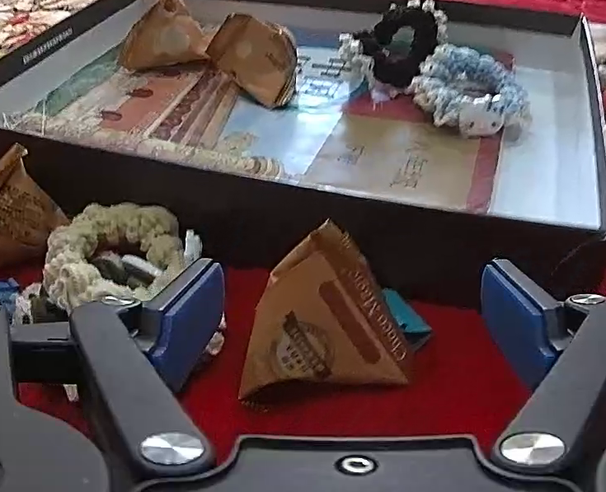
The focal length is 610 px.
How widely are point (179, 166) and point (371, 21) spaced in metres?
0.212

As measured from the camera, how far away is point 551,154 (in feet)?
0.904

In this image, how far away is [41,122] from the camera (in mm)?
321

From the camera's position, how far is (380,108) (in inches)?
12.43

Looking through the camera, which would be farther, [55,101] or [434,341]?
[55,101]

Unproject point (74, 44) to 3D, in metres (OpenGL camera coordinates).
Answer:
(-0.154, 0.126, -0.372)

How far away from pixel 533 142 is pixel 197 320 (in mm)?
226

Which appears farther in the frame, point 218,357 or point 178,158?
point 178,158

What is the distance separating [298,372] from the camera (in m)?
0.181

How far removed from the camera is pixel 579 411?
6.5 centimetres

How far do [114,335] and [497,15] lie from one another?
336 mm

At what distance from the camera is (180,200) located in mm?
230

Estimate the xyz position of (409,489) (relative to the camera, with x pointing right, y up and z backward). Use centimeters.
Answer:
(1.0, -2.4, -5.7)

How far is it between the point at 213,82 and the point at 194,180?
15.0 cm

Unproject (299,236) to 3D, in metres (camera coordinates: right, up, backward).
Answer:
(-0.001, 0.004, -0.219)

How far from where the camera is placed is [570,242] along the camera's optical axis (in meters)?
0.182

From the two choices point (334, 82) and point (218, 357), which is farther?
point (334, 82)

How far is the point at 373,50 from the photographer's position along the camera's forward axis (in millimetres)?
312

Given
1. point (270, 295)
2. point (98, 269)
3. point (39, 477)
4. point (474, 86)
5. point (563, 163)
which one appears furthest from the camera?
point (474, 86)

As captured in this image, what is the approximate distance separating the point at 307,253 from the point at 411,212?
1.54 inches

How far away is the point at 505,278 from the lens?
0.381 ft

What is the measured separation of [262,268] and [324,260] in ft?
0.201

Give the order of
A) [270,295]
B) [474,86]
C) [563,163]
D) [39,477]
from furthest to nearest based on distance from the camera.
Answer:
[474,86]
[563,163]
[270,295]
[39,477]
